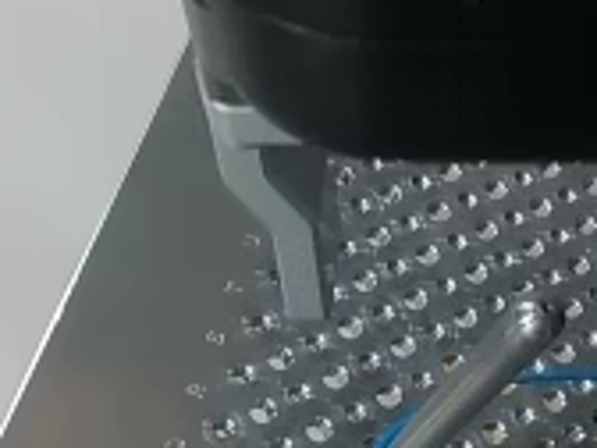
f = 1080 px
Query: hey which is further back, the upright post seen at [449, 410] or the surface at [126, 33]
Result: surface at [126, 33]
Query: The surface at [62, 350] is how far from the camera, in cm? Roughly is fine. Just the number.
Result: 36
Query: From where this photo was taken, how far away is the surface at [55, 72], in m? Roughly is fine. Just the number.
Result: 0.42
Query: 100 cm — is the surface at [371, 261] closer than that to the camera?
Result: yep
